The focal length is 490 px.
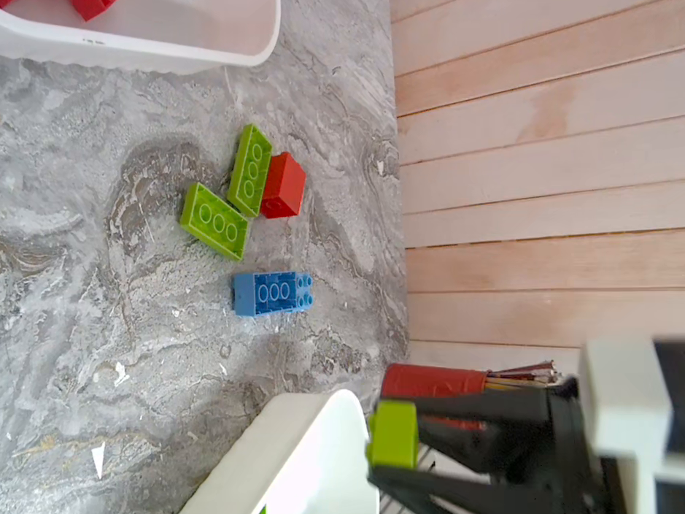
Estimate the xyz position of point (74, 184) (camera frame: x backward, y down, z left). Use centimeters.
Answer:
(-25.8, -4.0, 15.5)

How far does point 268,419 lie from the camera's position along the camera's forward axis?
1.302 feet

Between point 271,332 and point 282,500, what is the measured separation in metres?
0.142

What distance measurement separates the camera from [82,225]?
0.854 ft

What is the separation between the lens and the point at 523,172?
75.0cm

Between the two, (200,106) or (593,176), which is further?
(593,176)

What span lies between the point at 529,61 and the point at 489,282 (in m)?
0.274

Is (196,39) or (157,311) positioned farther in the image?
(196,39)

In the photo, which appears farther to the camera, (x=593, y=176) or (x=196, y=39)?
(x=593, y=176)

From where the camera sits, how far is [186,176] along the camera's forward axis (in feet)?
1.129

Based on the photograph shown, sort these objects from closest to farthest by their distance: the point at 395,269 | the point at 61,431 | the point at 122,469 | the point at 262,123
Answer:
the point at 61,431, the point at 122,469, the point at 262,123, the point at 395,269

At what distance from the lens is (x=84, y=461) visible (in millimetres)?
253

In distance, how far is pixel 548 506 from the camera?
0.244m

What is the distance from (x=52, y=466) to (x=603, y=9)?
747mm

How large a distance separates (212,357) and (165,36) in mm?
220

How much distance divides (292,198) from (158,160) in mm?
129

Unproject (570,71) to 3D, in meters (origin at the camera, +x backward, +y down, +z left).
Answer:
(-0.718, -0.211, -0.262)

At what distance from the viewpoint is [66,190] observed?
251 mm

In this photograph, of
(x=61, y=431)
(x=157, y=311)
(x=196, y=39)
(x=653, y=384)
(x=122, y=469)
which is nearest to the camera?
(x=653, y=384)

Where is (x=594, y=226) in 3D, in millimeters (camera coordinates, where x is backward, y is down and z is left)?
(-726, -32, -296)

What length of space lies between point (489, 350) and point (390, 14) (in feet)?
1.519

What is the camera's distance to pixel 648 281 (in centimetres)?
71.2

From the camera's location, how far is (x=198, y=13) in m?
0.355
